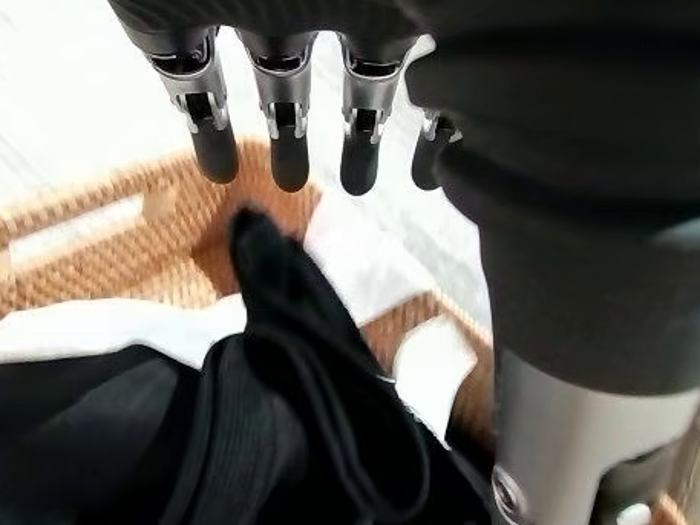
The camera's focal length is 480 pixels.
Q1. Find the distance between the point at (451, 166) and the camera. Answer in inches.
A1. 2.6

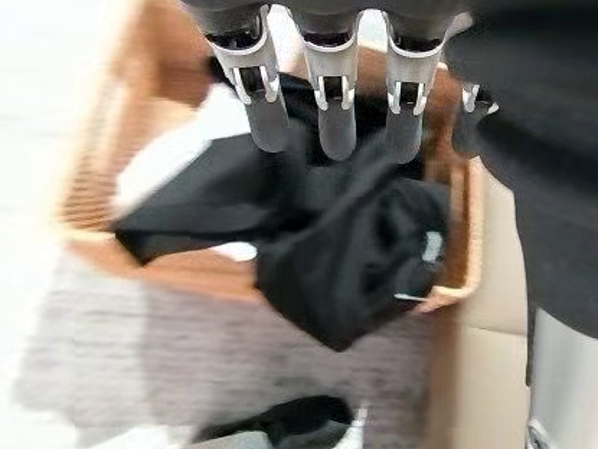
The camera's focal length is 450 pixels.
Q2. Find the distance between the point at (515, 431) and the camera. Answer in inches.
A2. 14.0

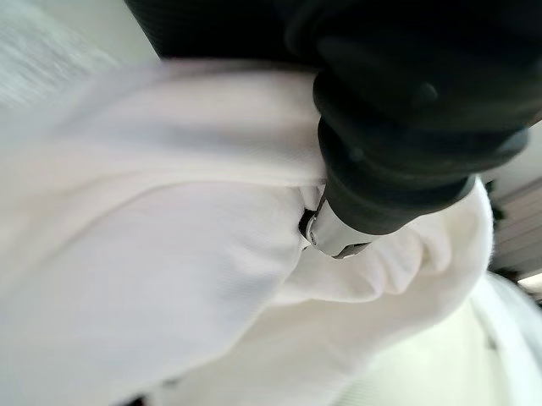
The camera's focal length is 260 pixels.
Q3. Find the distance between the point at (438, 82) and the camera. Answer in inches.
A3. 1.7

